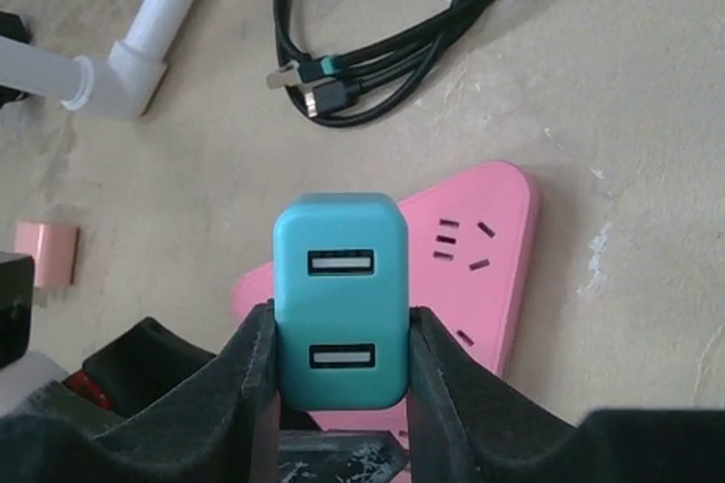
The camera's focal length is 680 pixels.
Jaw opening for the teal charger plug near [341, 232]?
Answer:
2.5cm.
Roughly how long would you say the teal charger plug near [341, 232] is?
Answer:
4.0cm.
